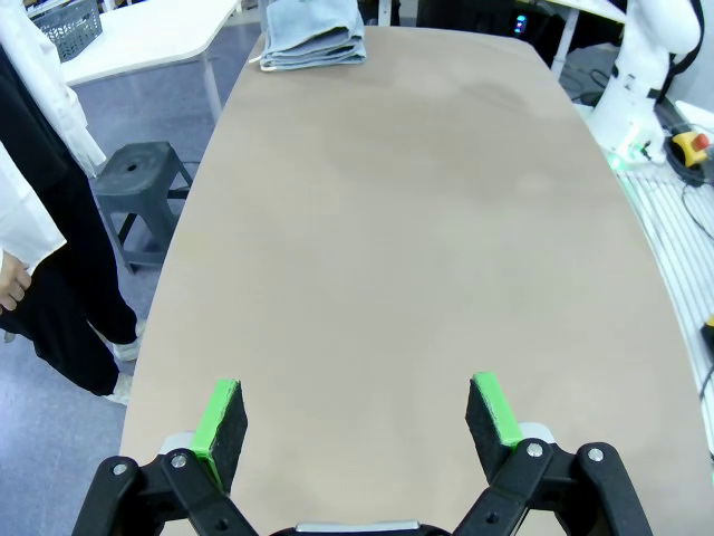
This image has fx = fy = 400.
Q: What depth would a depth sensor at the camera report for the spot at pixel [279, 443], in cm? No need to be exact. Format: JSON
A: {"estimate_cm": 31}
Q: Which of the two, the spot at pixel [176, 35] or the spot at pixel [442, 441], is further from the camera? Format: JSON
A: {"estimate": "spot at pixel [176, 35]"}
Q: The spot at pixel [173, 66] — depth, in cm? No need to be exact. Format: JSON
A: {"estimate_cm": 243}
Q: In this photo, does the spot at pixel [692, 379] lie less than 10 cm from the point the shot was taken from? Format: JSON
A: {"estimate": false}
